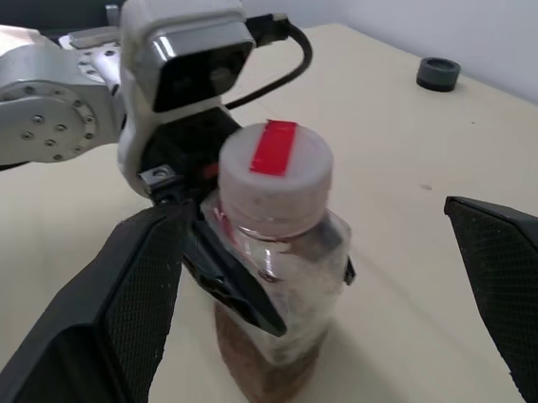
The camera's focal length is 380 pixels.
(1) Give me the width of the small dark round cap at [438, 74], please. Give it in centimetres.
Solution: About 5.9 centimetres.
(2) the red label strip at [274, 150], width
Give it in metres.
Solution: Somewhere near 0.012 metres.
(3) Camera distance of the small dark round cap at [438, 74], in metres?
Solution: Around 0.596 metres.
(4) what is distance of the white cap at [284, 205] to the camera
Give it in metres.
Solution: Depth: 0.125 metres.
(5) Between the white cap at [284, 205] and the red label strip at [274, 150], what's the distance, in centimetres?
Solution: About 2.0 centimetres, straight-line.
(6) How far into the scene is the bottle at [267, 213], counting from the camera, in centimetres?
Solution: 12.7 centimetres or so.
